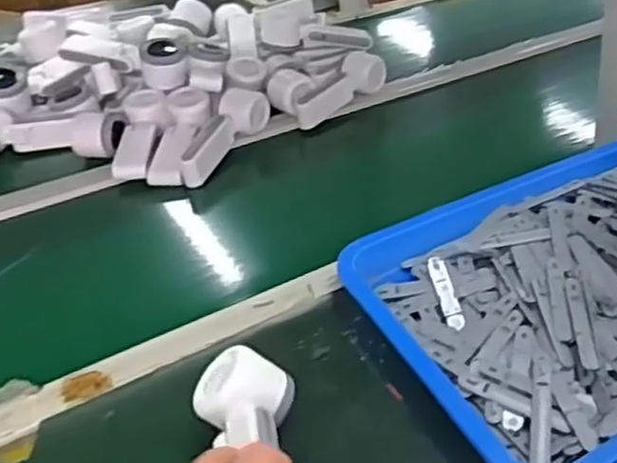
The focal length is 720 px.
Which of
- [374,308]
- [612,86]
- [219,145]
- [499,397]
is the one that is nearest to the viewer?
[499,397]

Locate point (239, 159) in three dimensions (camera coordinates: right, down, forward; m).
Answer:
(-0.088, -0.099, 1.012)

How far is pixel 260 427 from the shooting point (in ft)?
1.714

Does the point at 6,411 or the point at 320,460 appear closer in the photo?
the point at 320,460

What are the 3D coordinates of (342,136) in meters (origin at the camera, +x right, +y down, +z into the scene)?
(0.052, -0.137, 1.043)

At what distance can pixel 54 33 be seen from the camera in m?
1.155

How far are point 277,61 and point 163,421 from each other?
64.6 cm

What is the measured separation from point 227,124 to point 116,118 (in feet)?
0.511

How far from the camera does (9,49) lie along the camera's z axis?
3.888 ft

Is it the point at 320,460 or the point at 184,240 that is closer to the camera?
the point at 320,460

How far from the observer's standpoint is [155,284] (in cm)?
101.8

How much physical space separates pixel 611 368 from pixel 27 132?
795 millimetres

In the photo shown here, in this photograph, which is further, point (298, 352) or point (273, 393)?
point (298, 352)

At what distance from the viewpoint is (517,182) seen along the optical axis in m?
0.769

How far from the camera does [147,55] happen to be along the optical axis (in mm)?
1035

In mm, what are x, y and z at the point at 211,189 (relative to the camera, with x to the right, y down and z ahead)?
(-123, -59, 1014)

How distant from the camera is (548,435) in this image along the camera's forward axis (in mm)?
523

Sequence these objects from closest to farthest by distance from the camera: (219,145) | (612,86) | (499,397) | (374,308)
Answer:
(499,397)
(374,308)
(612,86)
(219,145)

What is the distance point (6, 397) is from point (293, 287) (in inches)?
9.87

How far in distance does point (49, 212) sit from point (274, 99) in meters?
0.314

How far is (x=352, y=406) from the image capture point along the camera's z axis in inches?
23.63

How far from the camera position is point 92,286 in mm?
984

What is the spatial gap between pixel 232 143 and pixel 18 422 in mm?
455
